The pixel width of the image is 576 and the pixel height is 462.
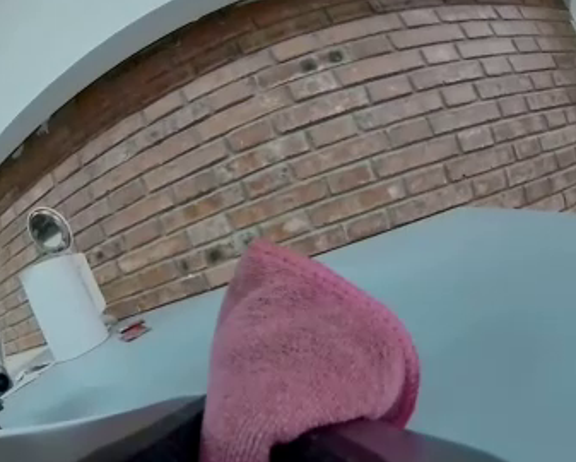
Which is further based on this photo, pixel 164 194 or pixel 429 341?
pixel 164 194

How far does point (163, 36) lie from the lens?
0.537 metres

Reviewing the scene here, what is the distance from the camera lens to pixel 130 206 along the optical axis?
599 mm

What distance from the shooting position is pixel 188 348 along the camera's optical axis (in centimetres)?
30.0

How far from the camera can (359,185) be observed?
0.593 meters

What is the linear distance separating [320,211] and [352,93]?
0.933 feet

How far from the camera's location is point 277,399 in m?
0.068

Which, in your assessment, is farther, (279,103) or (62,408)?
(279,103)

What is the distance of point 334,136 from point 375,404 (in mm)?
585

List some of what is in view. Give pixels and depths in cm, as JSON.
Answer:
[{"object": "white paper roll", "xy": [62, 302], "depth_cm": 38.8}, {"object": "pink cloth", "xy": [298, 353], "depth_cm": 7.9}]

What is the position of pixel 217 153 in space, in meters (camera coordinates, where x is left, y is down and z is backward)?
(0.160, -0.187, -0.592)

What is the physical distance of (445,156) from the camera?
58.5 cm

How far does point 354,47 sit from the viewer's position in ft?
1.885

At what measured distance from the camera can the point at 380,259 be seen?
0.420 metres

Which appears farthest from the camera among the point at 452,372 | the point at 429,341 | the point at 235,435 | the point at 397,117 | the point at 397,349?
the point at 397,117

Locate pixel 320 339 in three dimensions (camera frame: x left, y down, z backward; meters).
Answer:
(-0.012, 0.036, -0.083)

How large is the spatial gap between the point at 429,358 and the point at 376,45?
0.686m

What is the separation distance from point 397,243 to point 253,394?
0.454m
